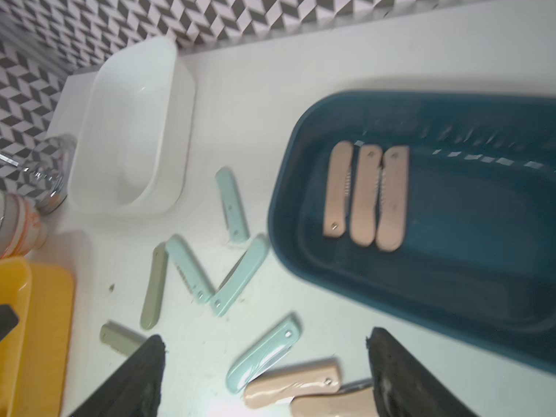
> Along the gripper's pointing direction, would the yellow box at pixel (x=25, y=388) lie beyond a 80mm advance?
Yes
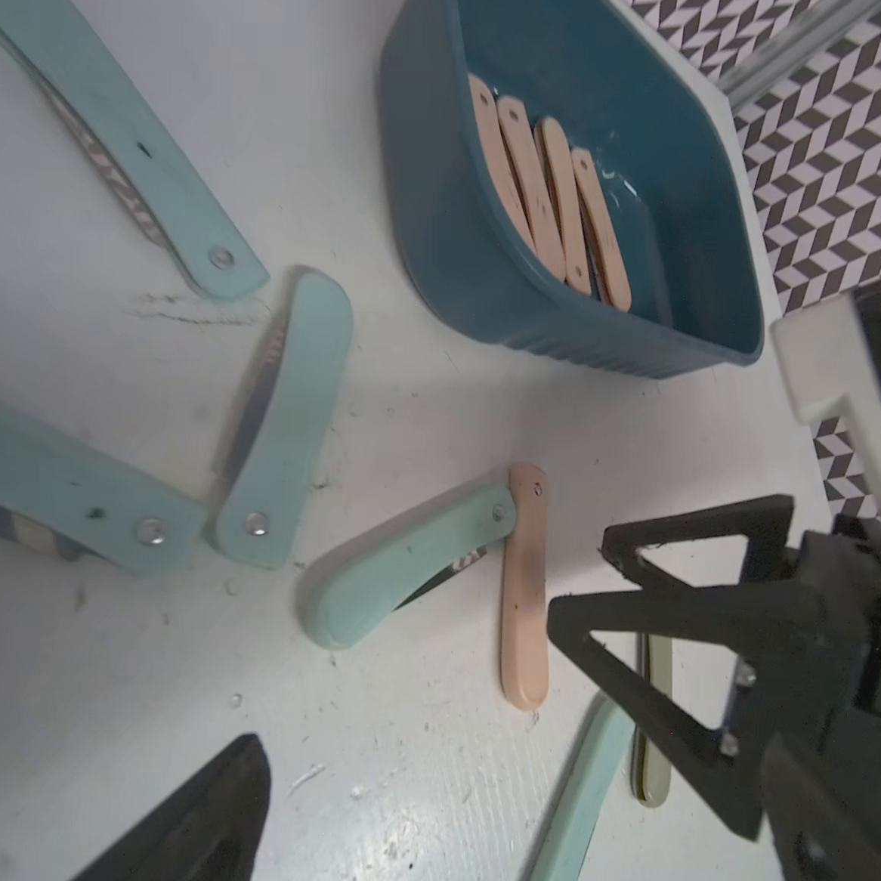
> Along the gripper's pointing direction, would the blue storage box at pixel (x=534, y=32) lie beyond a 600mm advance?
No
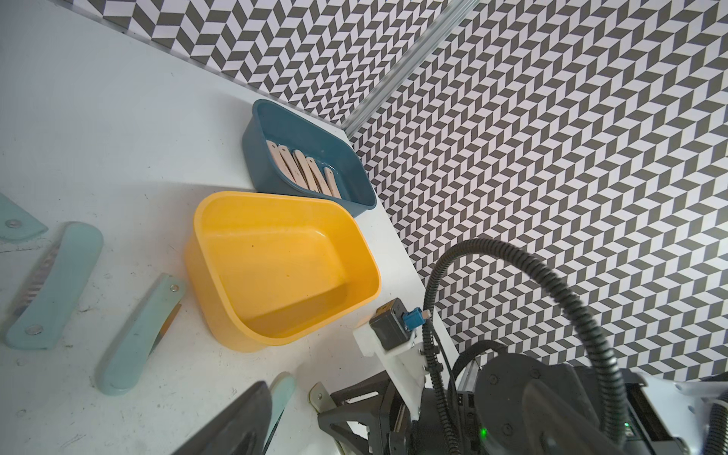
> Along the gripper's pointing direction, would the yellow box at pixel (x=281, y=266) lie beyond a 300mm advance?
No
